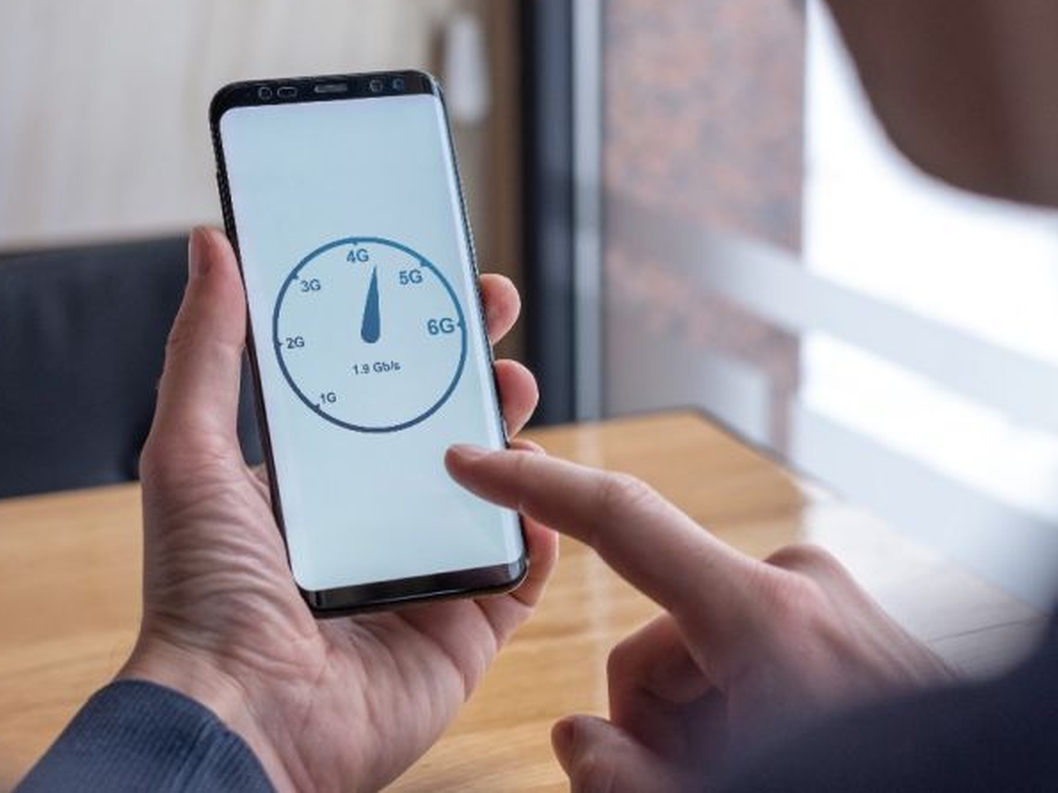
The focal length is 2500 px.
Which is farther out, the smartphone or the point at (788, 512)? The point at (788, 512)
If I'm looking through this camera, how far away is the point at (201, 646)? Roughly 25.0 inches
Please report the distance between the lens and the point at (427, 194). Roughly 27.0 inches
More than 20 inches between the camera and the point at (296, 141)? True or false? True
Please determine how far apart the smartphone near (365, 338) and the point at (427, 194) are. Roughly 1.8 inches
Distance, the point at (296, 141) to the point at (788, 512)? Roughly 9.8 inches
